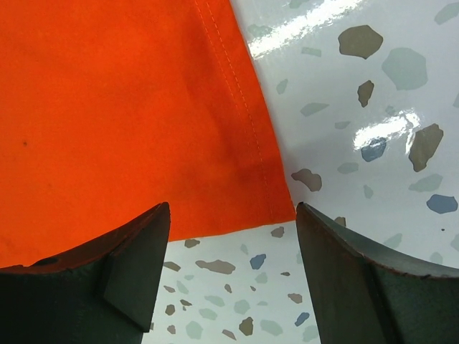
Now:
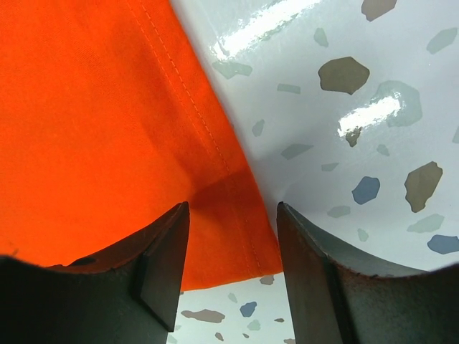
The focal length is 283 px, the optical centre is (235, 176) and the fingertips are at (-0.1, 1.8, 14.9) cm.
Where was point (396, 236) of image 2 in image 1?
[398, 194]
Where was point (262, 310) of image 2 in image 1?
[271, 263]
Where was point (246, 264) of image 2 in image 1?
[260, 212]
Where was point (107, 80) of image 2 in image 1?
[158, 36]
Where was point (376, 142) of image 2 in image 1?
[385, 104]
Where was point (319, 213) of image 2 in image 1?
[330, 168]
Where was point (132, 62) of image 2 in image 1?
[181, 22]
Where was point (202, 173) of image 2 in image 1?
[229, 126]
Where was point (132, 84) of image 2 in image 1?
[178, 40]
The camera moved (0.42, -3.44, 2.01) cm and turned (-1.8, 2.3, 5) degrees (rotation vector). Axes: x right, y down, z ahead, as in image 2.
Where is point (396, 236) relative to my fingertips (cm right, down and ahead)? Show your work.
Same point in image 1: (398, 194)
Lens distortion: small
Without the rotation = (398, 194) rotated by (1.8, -2.3, -5) degrees = (384, 171)
Shift in y = 171 - 236 = -65 px
Pixels from centre = 171 - 176 = -5 px
Depth = (focal length * move down - pixels from centre * move ahead) / shift = (283 * (-3.44) - (-5) * 2.01) / (-65) = (-973.52 - (-10.05)) / (-65) = -963.47 / (-65) = 14.8 cm
Right of the camera = (x - centre x) * depth / focal length = (396 - 235) * 14.8 / 283 = 8.4 cm
Down from the camera = (y - centre y) * depth / focal length = (236 - 176) * 14.8 / 283 = 3.1 cm
From the fingertips = (right, down, depth) - fingertips = (8.4, 3.1, 14.8) - (-0.1, 1.8, 14.9) = (8.5, 1.3, -0.1) cm
Would the fingertips close on that exact spot? no
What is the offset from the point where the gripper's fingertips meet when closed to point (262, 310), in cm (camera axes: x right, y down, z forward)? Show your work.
Same point in image 1: (271, 263)
Lens distortion: small
Without the rotation = (271, 263) rotated by (1.8, -2.3, -5) degrees = (266, 250)
Shift in y = 250 - 310 = -60 px
Pixels from centre = 250 - 176 = 74 px
Depth = (focal length * move down - pixels from centre * move ahead) / shift = (283 * (-3.44) - 74 * 2.01) / (-60) = (-973.52 - 148.74) / (-60) = -1122.26 / (-60) = 18.7 cm
Right of the camera = (x - centre x) * depth / focal length = (262 - 235) * 18.7 / 283 = 1.8 cm
Down from the camera = (y - centre y) * depth / focal length = (310 - 176) * 18.7 / 283 = 8.9 cm
From the fingertips = (right, down, depth) - fingertips = (1.8, 8.9, 18.7) - (-0.1, 1.8, 14.9) = (1.9, 7.1, 3.8) cm
Would the fingertips close on that exact spot? no
